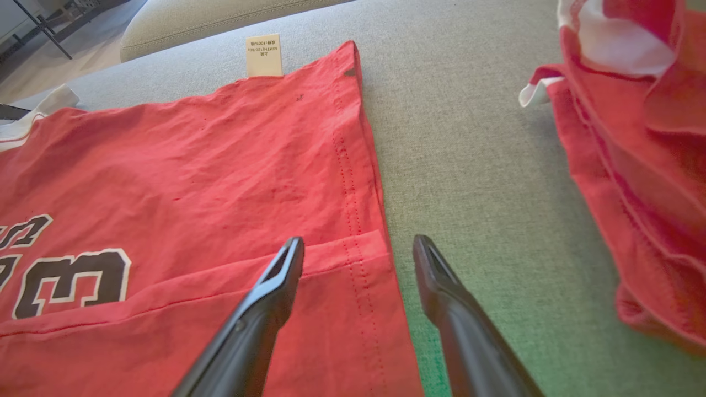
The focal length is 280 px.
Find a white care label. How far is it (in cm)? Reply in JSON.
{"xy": [263, 50], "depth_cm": 20.9}
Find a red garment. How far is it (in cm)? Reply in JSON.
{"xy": [177, 185], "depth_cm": 16.2}
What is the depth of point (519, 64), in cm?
19.5
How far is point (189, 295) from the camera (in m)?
0.115
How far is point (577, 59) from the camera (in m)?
0.125
